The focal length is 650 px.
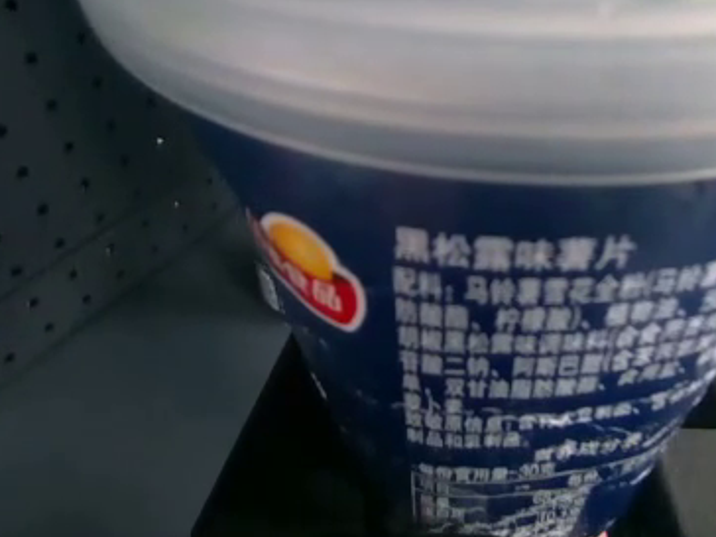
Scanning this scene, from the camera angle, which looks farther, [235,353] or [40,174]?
[235,353]

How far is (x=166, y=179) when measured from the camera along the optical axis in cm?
38.0

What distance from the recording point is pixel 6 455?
0.341 m

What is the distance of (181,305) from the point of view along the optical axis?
40.2 centimetres

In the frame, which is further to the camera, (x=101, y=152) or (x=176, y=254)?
(x=176, y=254)

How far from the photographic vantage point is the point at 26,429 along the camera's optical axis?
350 mm

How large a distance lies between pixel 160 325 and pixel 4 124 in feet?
0.473

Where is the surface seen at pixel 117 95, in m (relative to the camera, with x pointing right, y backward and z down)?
(-0.115, -0.324, -0.084)

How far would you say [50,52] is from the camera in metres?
0.285

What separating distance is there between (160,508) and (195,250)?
0.163 metres

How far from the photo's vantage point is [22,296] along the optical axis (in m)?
0.344

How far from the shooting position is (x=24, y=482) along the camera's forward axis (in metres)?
0.333

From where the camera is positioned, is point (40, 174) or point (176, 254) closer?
point (40, 174)

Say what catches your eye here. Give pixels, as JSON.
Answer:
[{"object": "can", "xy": [543, 355]}]

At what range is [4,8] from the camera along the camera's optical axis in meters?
0.261

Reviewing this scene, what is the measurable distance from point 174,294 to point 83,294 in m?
0.051

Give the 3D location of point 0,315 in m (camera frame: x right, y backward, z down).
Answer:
(-0.176, -0.339, 0.023)

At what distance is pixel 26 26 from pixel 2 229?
95 millimetres
